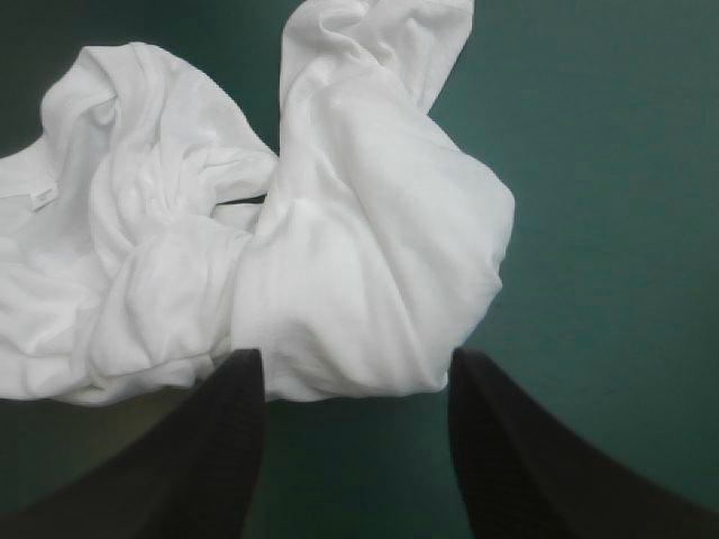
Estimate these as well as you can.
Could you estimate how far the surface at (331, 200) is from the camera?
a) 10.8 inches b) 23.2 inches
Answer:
a)
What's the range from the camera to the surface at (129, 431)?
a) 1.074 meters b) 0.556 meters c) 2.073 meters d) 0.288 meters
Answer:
d)
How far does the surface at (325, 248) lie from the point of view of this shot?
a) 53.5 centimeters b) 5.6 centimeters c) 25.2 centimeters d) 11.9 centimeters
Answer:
c)
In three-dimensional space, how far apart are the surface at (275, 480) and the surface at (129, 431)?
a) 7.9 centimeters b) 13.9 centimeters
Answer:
a)
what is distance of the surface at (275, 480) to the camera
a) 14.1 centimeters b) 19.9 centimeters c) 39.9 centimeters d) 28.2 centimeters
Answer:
d)
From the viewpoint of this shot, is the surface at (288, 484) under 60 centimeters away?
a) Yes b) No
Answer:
a)
